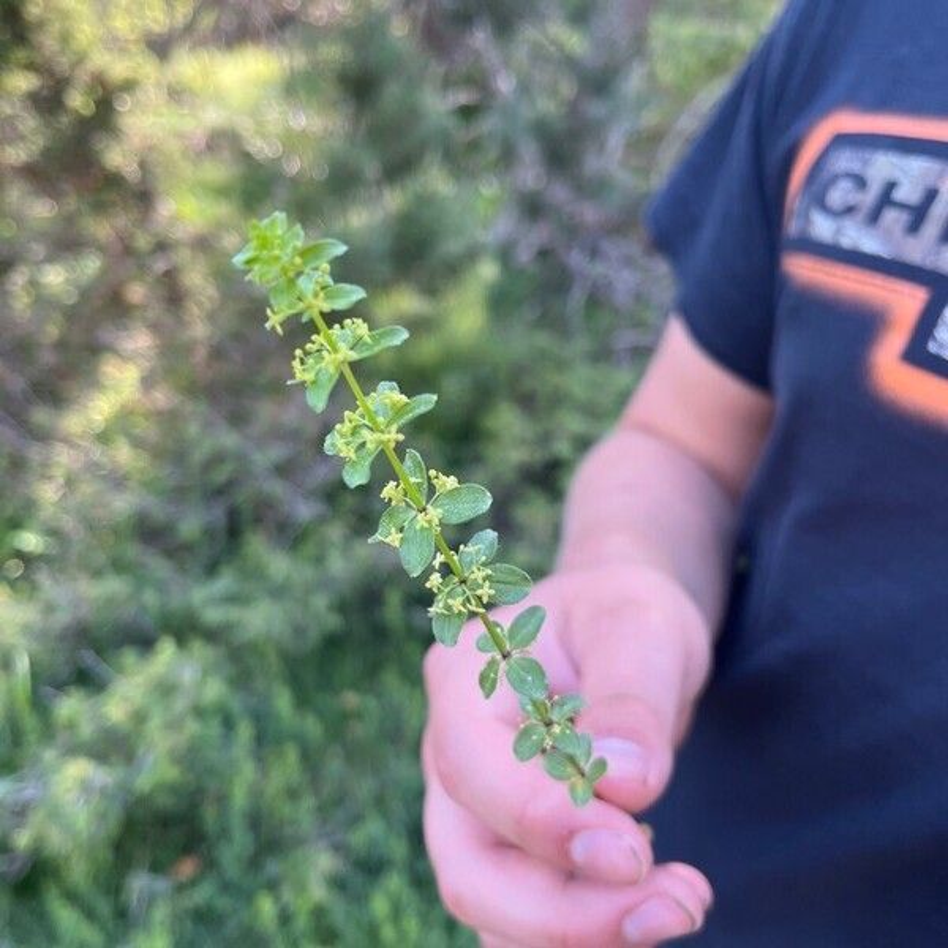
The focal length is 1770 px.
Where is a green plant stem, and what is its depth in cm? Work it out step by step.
Location: (421, 504)
Endpoints: (310, 308), (582, 776)
Span in the image = √((582 − 310)² + (776 − 308)²) = 541 px
Real span ≈ 11.3 cm
Depth = focal length × real span / span in the image = 1770 × 11.3 / 541 = 37.0 cm
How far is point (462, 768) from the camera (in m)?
0.52
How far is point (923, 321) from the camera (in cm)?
52.4
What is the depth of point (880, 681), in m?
0.53
